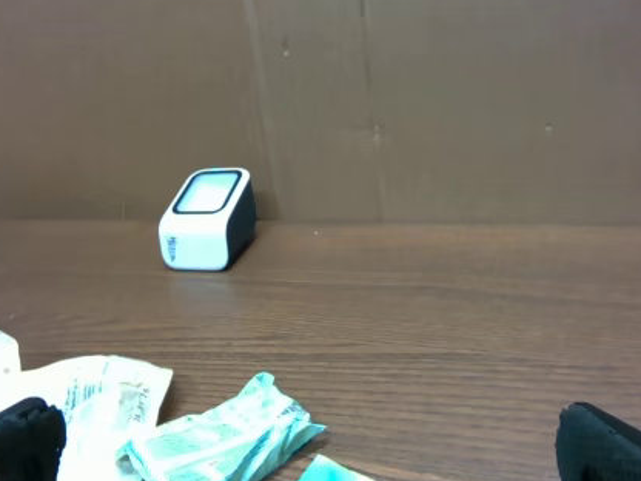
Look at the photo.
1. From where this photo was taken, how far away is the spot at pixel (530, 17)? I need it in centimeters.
50.3 cm.
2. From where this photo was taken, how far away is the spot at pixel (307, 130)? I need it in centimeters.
63.7 cm.
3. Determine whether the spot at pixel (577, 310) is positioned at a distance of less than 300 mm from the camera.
No.
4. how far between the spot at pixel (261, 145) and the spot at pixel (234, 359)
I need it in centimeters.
33.3 cm.
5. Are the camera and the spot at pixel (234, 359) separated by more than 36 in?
No.
